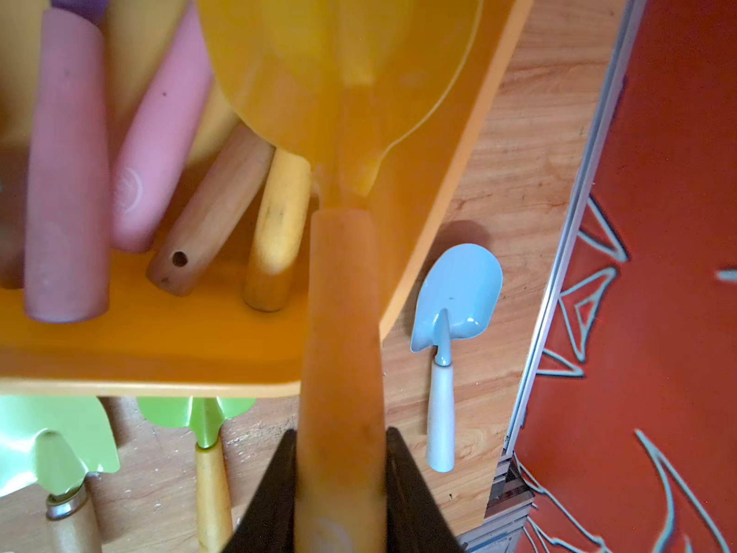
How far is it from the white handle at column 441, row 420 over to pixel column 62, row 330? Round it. Looks like 0.26 m.
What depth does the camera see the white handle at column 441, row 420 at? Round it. Somewhere near 0.28 m.
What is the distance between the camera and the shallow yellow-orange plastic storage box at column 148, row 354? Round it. Roughly 0.12 m from the viewpoint.
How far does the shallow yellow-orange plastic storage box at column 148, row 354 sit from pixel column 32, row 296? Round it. My estimate is 0.04 m.
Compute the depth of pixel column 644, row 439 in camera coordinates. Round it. Maybe 0.30 m.
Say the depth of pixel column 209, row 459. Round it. 0.21 m or so.
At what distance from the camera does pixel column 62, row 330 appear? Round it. That's 0.11 m.
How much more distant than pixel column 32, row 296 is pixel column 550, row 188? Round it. Depth difference is 0.14 m.
